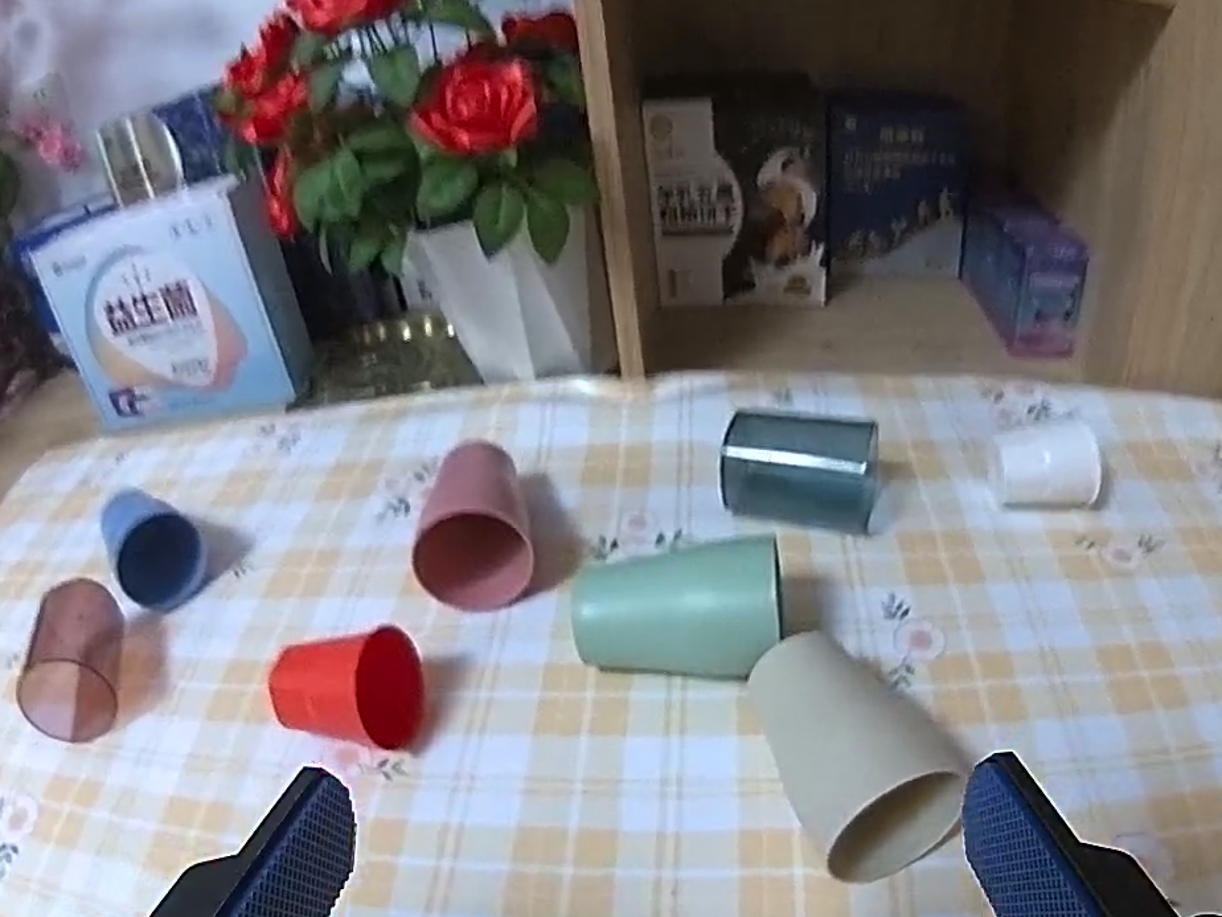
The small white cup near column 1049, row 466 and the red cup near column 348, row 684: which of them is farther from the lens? the small white cup
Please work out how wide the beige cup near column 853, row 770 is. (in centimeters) about 7.0 centimeters
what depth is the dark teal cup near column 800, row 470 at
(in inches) about 19.2 inches
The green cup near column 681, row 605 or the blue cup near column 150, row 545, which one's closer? the green cup
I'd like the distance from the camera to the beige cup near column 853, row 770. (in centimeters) about 31.5 centimeters
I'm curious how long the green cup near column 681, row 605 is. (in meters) about 0.108 meters
